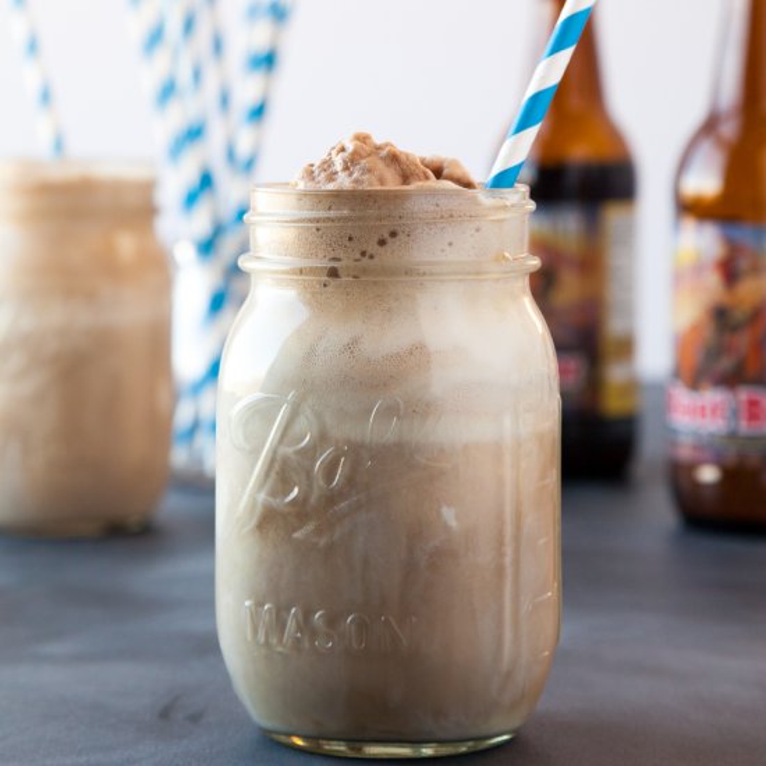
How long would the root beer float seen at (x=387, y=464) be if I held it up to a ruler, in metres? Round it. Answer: 0.15 m
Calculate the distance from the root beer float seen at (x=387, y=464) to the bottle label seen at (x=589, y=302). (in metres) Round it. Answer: 0.34 m
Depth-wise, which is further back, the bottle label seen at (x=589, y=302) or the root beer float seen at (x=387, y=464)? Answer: The bottle label
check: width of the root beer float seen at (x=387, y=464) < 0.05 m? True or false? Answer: False
